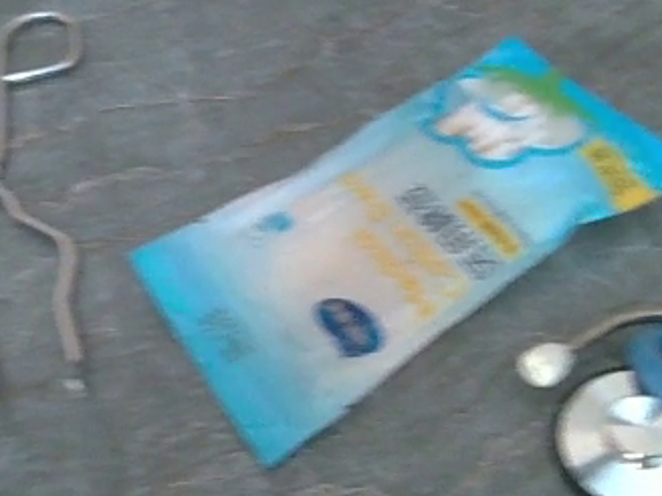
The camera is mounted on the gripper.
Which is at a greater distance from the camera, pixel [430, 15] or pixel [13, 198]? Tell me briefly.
Pixel [430, 15] is further.
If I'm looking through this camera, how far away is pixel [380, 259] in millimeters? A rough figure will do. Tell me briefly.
I'd say 266 mm.
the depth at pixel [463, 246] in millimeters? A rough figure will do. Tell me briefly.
I'd estimate 266 mm.
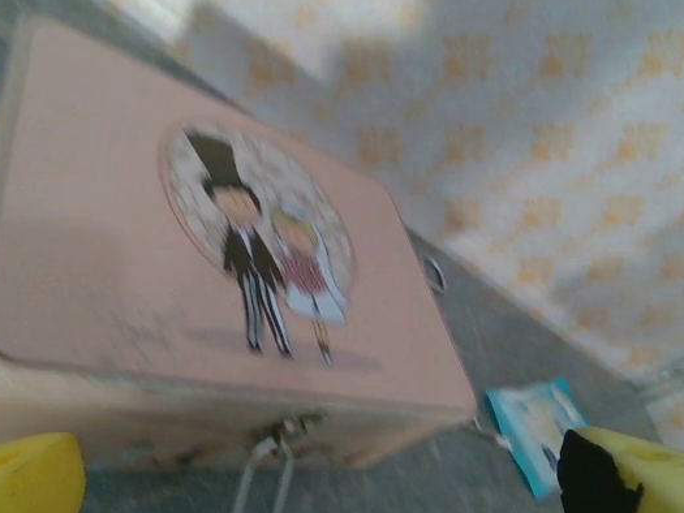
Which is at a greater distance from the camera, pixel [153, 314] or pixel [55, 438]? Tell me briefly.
Pixel [153, 314] is further.
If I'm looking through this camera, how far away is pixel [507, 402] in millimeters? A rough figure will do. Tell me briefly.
I'd say 485 mm.
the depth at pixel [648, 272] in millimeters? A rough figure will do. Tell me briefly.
I'd estimate 700 mm.
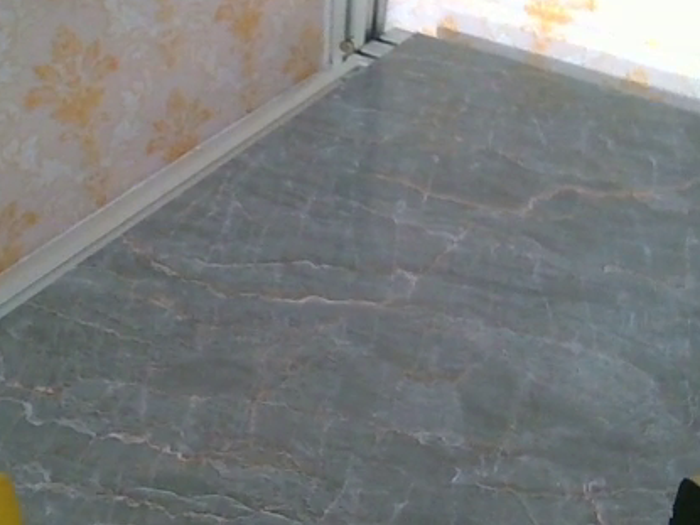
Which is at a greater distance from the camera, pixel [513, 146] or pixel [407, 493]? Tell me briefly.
Pixel [513, 146] is further.
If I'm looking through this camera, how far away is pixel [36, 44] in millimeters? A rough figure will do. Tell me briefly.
I'd say 311 mm.
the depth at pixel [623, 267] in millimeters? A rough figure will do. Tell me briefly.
I'd estimate 300 mm.
